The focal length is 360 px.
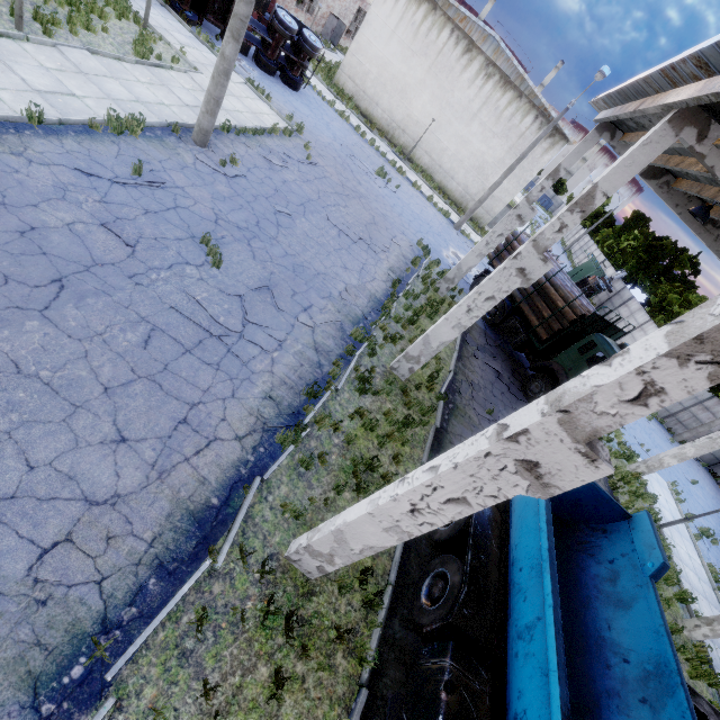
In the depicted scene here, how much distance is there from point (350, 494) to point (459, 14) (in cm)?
3086

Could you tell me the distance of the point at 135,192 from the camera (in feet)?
28.4

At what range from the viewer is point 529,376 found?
15141mm

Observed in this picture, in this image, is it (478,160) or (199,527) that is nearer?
(199,527)

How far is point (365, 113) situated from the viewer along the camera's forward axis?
2822 cm

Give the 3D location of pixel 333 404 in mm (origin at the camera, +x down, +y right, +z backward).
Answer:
(1042, -620, -8445)

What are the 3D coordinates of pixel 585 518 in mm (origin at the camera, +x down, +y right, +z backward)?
(3372, 4812, -7680)

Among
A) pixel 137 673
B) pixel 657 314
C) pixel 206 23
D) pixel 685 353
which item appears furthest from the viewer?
pixel 657 314

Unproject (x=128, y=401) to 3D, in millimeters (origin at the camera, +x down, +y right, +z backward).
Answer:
(664, -3738, -5820)

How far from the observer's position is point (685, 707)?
4891 mm

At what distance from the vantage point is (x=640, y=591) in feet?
20.5

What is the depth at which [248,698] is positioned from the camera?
4586 millimetres

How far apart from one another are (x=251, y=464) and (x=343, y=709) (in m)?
3.78

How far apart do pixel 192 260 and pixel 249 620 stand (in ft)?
24.0

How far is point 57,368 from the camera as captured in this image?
18.0 feet

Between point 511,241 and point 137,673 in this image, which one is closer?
point 137,673

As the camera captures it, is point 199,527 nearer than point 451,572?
Yes

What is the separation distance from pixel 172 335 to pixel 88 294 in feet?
5.01

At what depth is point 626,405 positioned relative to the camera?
2.68 metres

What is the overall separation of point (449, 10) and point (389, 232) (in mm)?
18610

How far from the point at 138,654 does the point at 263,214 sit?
1089cm

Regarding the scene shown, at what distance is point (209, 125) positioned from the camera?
1116cm

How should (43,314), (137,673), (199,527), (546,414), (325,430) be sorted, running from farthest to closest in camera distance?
(325,430) > (43,314) > (199,527) > (137,673) > (546,414)
